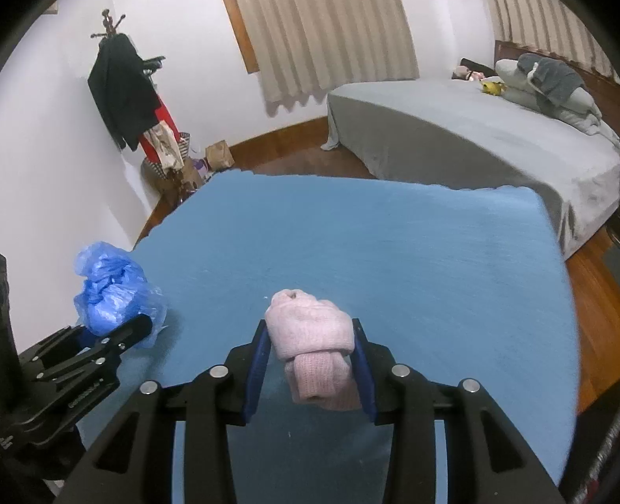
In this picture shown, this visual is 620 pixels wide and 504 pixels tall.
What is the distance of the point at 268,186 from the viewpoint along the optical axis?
14.01 inches

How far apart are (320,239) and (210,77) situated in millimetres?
2227

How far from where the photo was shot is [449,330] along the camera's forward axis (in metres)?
0.14

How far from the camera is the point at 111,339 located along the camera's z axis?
113 millimetres

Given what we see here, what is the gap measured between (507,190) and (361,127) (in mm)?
1200

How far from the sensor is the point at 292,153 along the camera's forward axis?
1.97 metres

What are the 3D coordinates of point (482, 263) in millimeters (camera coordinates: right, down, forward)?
(146, 8, 168)

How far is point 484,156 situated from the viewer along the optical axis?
483 mm

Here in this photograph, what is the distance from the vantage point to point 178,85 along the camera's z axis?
1.53 metres

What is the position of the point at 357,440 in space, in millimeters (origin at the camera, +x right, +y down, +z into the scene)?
(27, 107, 106)

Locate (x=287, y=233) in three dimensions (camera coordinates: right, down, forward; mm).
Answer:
(-24, -19, 259)

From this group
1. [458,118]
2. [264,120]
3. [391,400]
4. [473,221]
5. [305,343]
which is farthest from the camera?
[264,120]

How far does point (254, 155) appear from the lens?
2.16 metres

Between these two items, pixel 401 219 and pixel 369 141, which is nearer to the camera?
pixel 401 219

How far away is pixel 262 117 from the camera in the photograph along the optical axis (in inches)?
78.05

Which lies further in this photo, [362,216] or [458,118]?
[458,118]

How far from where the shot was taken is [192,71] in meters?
1.49

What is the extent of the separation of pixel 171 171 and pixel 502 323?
1711 millimetres

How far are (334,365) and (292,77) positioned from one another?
2.27m

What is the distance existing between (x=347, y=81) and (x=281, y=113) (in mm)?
698

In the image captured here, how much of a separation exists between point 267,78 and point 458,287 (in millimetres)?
2223

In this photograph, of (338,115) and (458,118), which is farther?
(338,115)

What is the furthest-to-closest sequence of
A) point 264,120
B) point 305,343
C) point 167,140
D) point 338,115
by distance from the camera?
point 264,120, point 338,115, point 167,140, point 305,343
